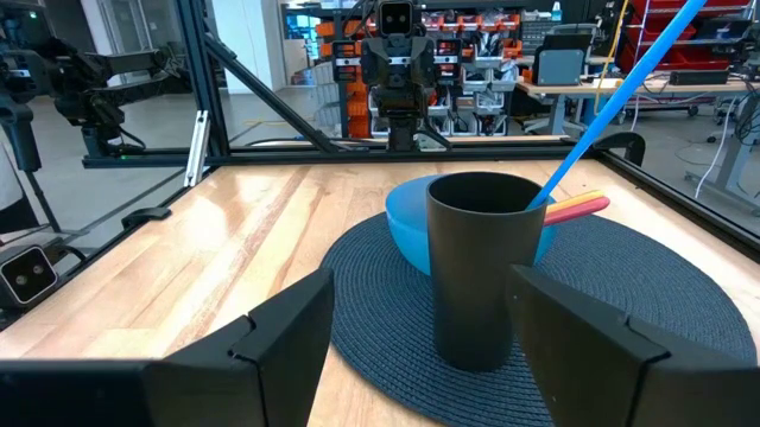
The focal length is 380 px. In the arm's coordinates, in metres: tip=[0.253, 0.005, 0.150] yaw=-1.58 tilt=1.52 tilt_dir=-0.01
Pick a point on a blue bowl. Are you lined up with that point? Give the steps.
Blue bowl: at (405, 202)
Going straight down, the gripper lands: below the picture
Error right in the picture ~ 0.010 m
Error up in the picture ~ 0.306 m
Picture right, in the arm's axes = (cos(yaw), sin(yaw)) = (cos(-1.58), sin(-1.58)) = (-0.009, -1.000)
Picture up, in the arm's axes = (-sin(yaw), cos(yaw)) = (1.000, -0.009)
Move = error right * picture right + error up * picture up = 0.010 * (-0.009, -1.000) + 0.306 * (1.000, -0.009) = (0.306, -0.013) m
Goal = tip + move = (0.253, 0.005) + (0.306, -0.013) = (0.559, -0.008) m
Length of the move = sqrt(0.306**2 + (-0.013)**2) = 0.306 m
Lined up (within 0.02 m)? 0.306 >= 0.02, so no
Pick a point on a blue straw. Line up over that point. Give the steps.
Blue straw: at (650, 59)
Going straight down, the gripper lands: below the picture
Error right in the picture ~ 0.130 m
Error up in the picture ~ 0.120 m
Picture right, in the arm's axes = (cos(yaw), sin(yaw)) = (cos(-1.58), sin(-1.58)) = (-0.009, -1.000)
Picture up, in the arm's axes = (-sin(yaw), cos(yaw)) = (1.000, -0.009)
Move = error right * picture right + error up * picture up = 0.130 * (-0.009, -1.000) + 0.120 * (1.000, -0.009) = (0.119, -0.131) m
Goal = tip + move = (0.253, 0.005) + (0.119, -0.131) = (0.372, -0.126) m
Length of the move = sqrt(0.119**2 + (-0.131)**2) = 0.177 m
Lined up before the move (within 0.02 m)? 0.177 >= 0.02, so no
